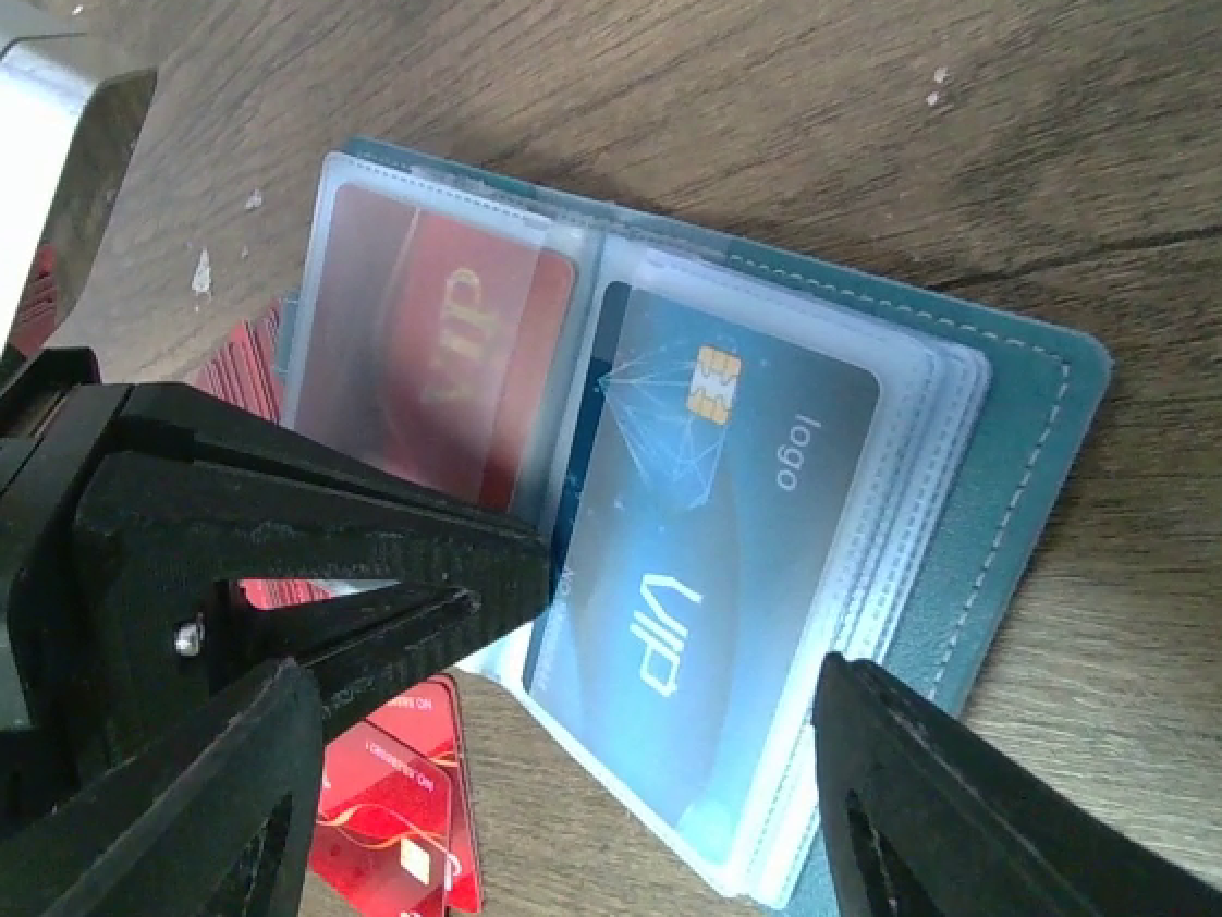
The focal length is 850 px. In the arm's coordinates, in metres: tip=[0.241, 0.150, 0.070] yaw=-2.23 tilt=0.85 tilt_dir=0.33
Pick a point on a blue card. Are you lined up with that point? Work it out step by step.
Blue card: pixel (719, 436)
Spot straight below the gripper: (774, 630)
Gap right in the image ≈ -0.008 m
Gap up in the image ≈ 0.029 m
Image right, in the arm's axes = (cos(yaw), sin(yaw)) = (cos(-2.23), sin(-2.23)) = (-0.612, -0.790)
Image up, in the arm's axes = (-sin(yaw), cos(yaw)) = (0.790, -0.612)
Move = gap right × image right + gap up × image up = -0.008 × (-0.612, -0.790) + 0.029 × (0.790, -0.612) = (0.028, -0.011) m
Target = tip + move = (0.241, 0.150) + (0.028, -0.011) = (0.269, 0.139) m
Distance to move = √(0.028² + (-0.011)²) = 0.030 m
Lined up (within 0.02 m)? 0.030 ≥ 0.02, so no
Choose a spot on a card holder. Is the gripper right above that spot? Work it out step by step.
Card holder: pixel (1005, 401)
Spot straight below the gripper: (774, 630)
Gap right in the image ≈ 0.030 m
Gap up in the image ≈ 0.035 m
Image right, in the arm's axes = (cos(yaw), sin(yaw)) = (cos(-2.23), sin(-2.23)) = (-0.612, -0.790)
Image up, in the arm's axes = (-sin(yaw), cos(yaw)) = (0.790, -0.612)
Move = gap right × image right + gap up × image up = 0.030 × (-0.612, -0.790) + 0.035 × (0.790, -0.612) = (0.009, -0.045) m
Target = tip + move = (0.241, 0.150) + (0.009, -0.045) = (0.250, 0.105) m
Distance to move = √(0.009² + (-0.045)²) = 0.046 m
Lined up (within 0.02 m)? 0.046 ≥ 0.02, so no
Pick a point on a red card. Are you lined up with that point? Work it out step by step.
Red card: pixel (386, 800)
Spot straight below the gripper: (774, 630)
Gap right in the image ≈ -0.117 m
Gap up in the image ≈ -0.070 m
Image right, in the arm's axes = (cos(yaw), sin(yaw)) = (cos(-2.23), sin(-2.23)) = (-0.612, -0.790)
Image up, in the arm's axes = (-sin(yaw), cos(yaw)) = (0.790, -0.612)
Move = gap right × image right + gap up × image up = -0.117 × (-0.612, -0.790) + (-0.070) × (0.790, -0.612) = (0.016, 0.135) m
Target = tip + move = (0.241, 0.150) + (0.016, 0.135) = (0.257, 0.285) m
Distance to move = √(0.016² + 0.135²) = 0.136 m
Lined up (within 0.02 m)? 0.136 ≥ 0.02, so no
